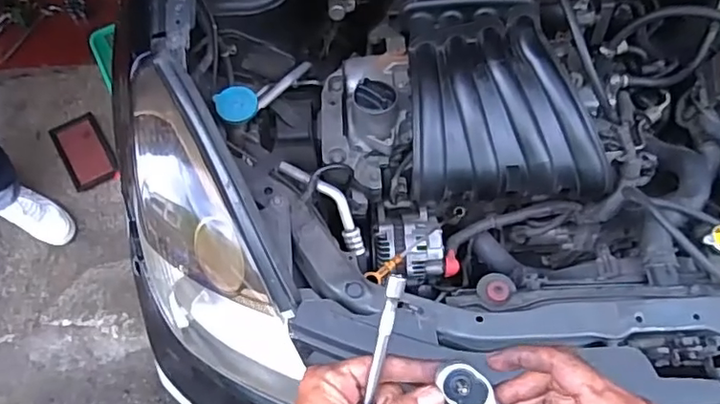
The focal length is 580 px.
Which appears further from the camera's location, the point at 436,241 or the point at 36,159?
the point at 36,159

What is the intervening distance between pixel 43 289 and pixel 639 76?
1.533 m

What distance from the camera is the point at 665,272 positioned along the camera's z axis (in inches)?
33.46

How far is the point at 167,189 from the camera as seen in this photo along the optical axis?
34.10 inches

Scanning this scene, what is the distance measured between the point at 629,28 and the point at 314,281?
0.609 m

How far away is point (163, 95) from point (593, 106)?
0.657 metres

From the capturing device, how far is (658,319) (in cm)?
78.6

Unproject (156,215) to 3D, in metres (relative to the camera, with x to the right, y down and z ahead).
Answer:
(-0.306, 0.020, 0.854)

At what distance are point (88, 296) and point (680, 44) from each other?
1525mm

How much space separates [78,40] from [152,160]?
52.60 inches

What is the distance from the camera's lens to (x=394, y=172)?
0.975 m

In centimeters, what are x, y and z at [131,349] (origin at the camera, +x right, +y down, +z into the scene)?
(-61.0, 39.3, 150.4)

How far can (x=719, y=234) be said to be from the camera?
84.5 cm

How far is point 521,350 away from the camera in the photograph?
1.191 feet

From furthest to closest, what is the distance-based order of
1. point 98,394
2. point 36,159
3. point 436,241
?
point 36,159 > point 98,394 > point 436,241

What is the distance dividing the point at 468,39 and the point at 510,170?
0.711 feet

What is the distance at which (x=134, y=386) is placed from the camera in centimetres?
145.5

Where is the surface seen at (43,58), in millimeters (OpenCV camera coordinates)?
(-1061, -480, 1900)

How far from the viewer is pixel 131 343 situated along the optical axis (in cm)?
150.8

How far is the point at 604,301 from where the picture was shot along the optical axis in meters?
0.790

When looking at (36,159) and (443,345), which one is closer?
(443,345)

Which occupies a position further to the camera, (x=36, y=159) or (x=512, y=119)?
(x=36, y=159)

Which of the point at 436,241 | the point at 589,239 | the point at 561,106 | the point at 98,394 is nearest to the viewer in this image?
the point at 561,106
